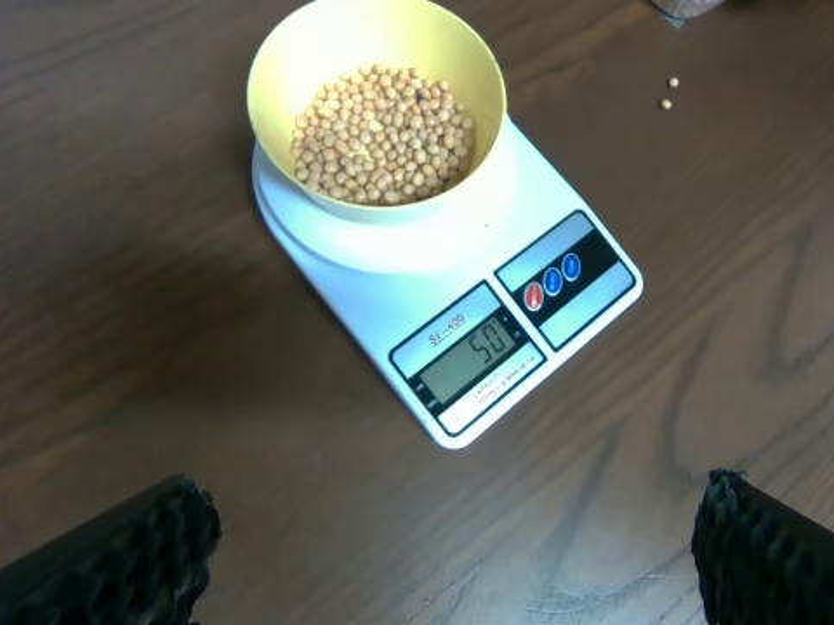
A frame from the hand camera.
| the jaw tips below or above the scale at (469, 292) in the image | below |
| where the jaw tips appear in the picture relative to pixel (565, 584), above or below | above |
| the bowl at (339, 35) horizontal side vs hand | left |
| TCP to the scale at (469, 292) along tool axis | 205 millimeters |
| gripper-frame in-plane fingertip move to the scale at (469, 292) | 4 millimeters to the right, 50 millimeters down |
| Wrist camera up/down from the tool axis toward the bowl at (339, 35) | up |
